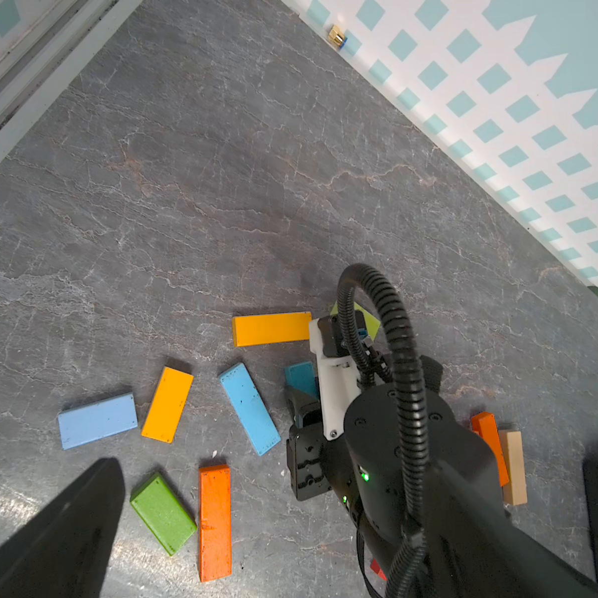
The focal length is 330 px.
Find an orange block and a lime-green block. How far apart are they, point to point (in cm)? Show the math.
Orange block: at (213, 476), depth ≈ 32.0 cm
Lime-green block: at (153, 501), depth ≈ 29.9 cm
Difference across the image ≈ 5.1 cm
Depth difference = 32.0 − 29.9 = 2.1 cm
Straight-line distance = √(difference across the image² + depth difference²) = √(5.1² + 2.1²) = 5.5 cm
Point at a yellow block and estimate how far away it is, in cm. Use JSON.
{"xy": [173, 387], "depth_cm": 31.8}
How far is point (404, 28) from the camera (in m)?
0.452
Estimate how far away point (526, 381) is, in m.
0.520
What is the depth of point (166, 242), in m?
0.347
